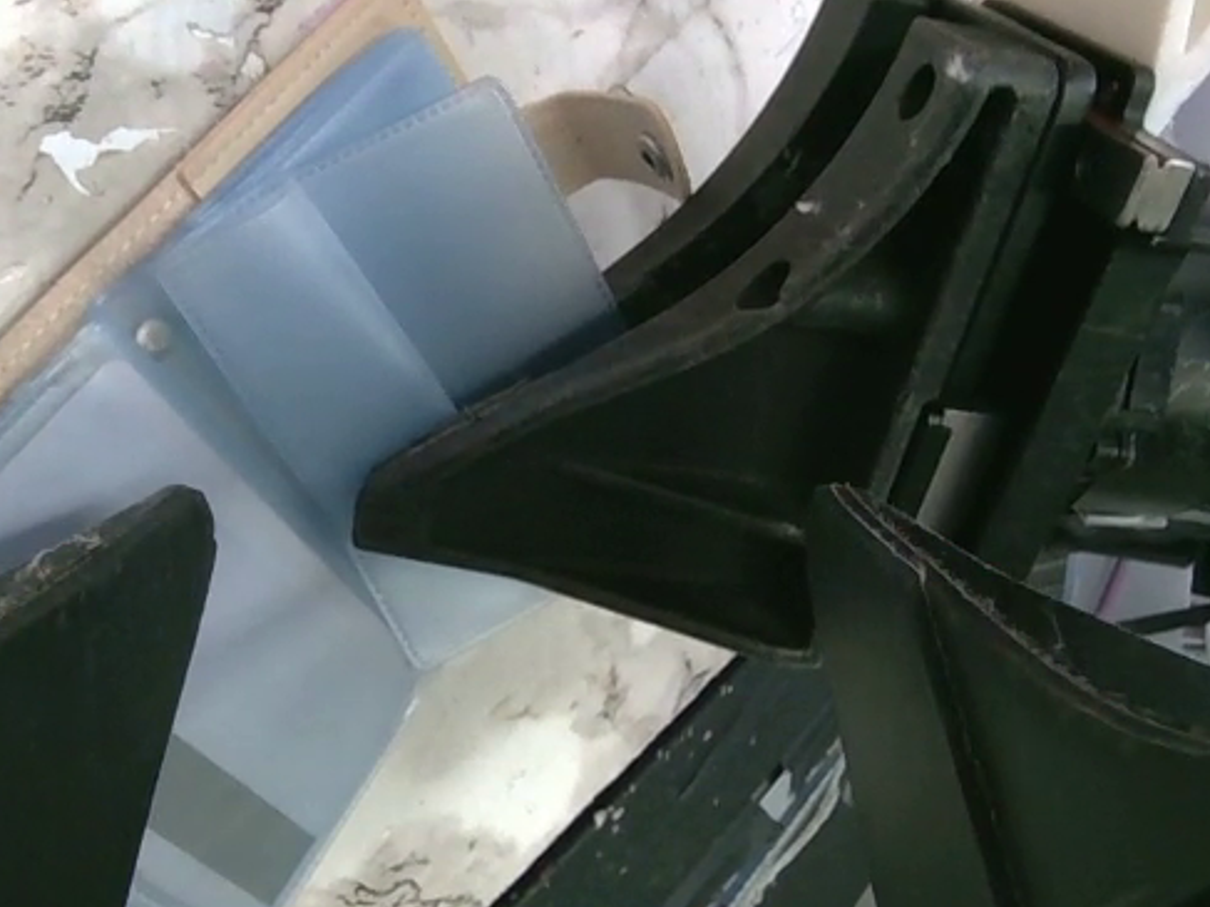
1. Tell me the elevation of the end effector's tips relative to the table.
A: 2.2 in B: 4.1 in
A
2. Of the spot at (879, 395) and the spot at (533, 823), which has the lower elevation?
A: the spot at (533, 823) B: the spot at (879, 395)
A
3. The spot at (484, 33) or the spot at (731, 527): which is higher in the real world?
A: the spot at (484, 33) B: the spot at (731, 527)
B
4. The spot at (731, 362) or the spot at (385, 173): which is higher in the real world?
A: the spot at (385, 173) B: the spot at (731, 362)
B
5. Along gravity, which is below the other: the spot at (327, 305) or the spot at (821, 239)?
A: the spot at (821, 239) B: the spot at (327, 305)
B
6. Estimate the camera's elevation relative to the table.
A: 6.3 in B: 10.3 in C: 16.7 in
A
